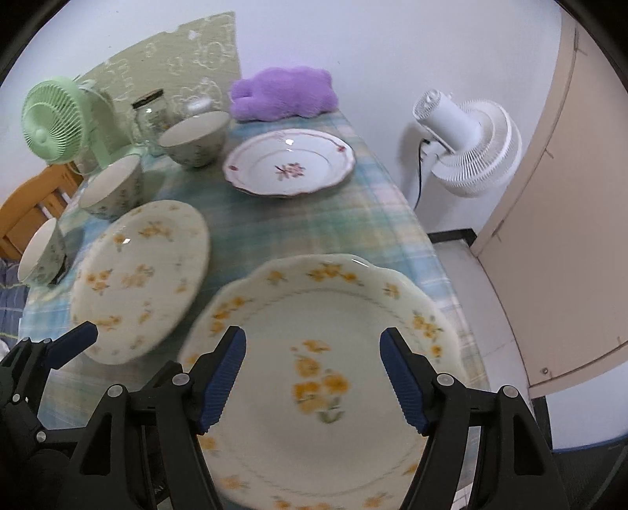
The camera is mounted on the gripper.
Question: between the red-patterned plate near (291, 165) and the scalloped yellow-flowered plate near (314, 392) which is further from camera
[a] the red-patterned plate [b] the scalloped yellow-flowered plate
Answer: a

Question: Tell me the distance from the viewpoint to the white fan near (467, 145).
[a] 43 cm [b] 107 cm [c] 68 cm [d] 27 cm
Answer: a

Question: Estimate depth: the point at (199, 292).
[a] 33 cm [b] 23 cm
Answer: b

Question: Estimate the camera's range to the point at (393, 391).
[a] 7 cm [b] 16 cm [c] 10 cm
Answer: b

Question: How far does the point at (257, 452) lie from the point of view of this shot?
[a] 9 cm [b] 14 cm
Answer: b

